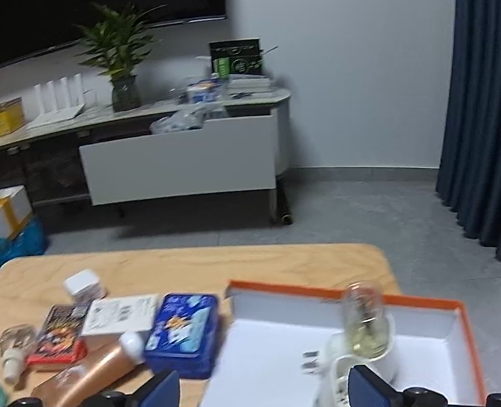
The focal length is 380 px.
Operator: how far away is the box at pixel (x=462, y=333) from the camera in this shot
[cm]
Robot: In this image, the depth of the box at pixel (x=462, y=333) is roughly 29cm.
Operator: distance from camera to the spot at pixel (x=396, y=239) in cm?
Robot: Relative to the camera, the spot at pixel (x=396, y=239) sits at a depth of 127cm.
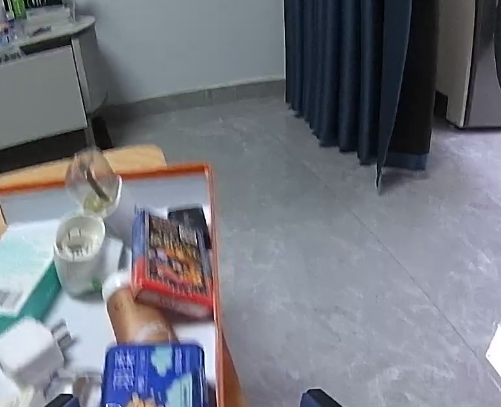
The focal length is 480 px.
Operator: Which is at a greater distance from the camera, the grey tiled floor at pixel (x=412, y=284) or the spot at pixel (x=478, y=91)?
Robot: Comparing the spot at pixel (x=478, y=91) and the grey tiled floor at pixel (x=412, y=284), the more distant object is the spot at pixel (x=478, y=91).
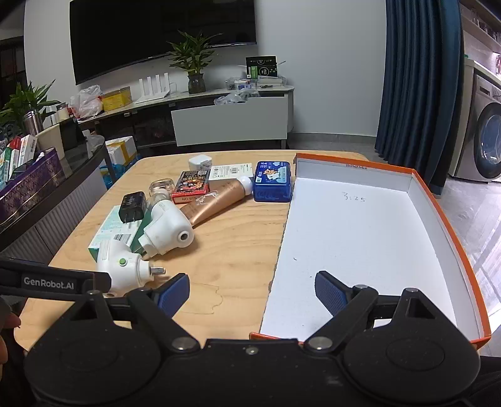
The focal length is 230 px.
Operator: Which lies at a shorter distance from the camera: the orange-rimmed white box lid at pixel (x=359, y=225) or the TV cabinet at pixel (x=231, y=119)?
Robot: Looking at the orange-rimmed white box lid at pixel (x=359, y=225) and the TV cabinet at pixel (x=231, y=119), what sits nearer the lens is the orange-rimmed white box lid.
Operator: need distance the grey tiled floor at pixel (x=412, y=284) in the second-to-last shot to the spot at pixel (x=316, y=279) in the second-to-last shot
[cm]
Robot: The distance of the grey tiled floor at pixel (x=412, y=284) in the second-to-last shot from the spot at pixel (x=316, y=279) in the second-to-last shot is about 21cm.
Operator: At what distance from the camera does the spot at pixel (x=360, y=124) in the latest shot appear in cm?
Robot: The range from the camera to the spot at pixel (x=360, y=124) in the latest shot is 155cm.
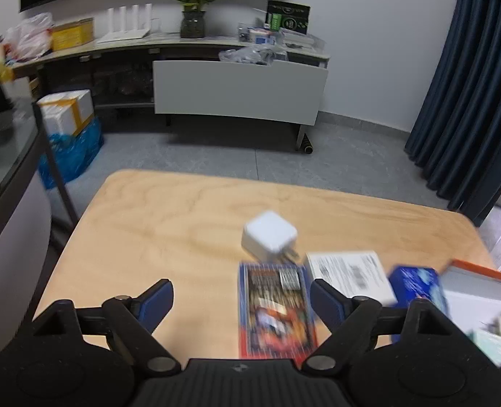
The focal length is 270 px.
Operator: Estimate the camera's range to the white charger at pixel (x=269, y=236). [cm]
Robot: The photo places the white charger at pixel (x=269, y=236) at a depth of 24cm.
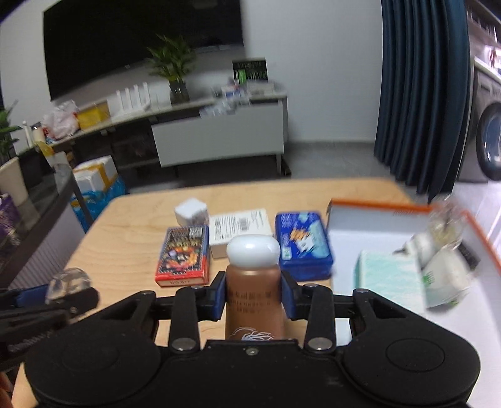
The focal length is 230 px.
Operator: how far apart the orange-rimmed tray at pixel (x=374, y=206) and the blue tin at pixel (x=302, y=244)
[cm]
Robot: The segment joining the orange-rimmed tray at pixel (x=374, y=206) and the blue tin at pixel (x=302, y=244) has a length of 12cm.
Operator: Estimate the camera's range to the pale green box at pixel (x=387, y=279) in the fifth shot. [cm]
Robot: The photo places the pale green box at pixel (x=387, y=279) in the fifth shot at a depth of 19cm.
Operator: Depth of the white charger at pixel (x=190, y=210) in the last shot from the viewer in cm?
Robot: From where the picture was taken, the white charger at pixel (x=190, y=210) in the last shot is about 32cm away.
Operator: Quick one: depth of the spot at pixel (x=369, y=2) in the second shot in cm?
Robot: The camera depth at the spot at pixel (x=369, y=2) in the second shot is 117cm.
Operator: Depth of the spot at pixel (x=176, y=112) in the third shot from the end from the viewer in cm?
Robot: Looking through the camera, the spot at pixel (x=176, y=112) in the third shot from the end is about 108cm away.
